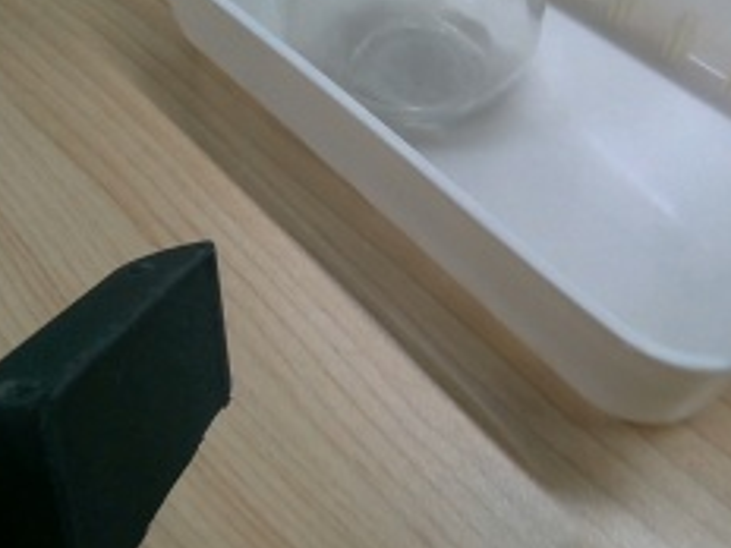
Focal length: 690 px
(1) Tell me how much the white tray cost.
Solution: Can't tell from the photo.
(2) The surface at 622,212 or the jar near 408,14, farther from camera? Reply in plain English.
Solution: Between the surface at 622,212 and the jar near 408,14, the greater distance from the camera belongs to the surface at 622,212.
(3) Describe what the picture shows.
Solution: A white tray with rounded corners holds a clear round container on a light wood-grain surface, with a dark gripper finger at the lower left.
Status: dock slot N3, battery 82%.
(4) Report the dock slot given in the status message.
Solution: The dock slot is N3.
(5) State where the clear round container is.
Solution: The clear round container is in the white tray.
